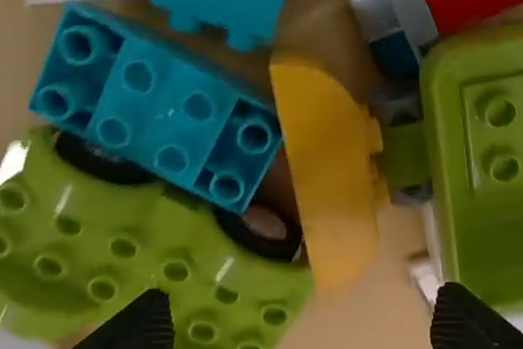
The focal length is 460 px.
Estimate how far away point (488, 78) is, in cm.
10.5
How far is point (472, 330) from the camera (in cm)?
7.4
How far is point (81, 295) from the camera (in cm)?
13.3
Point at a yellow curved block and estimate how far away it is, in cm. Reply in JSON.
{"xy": [332, 137], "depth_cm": 11.1}
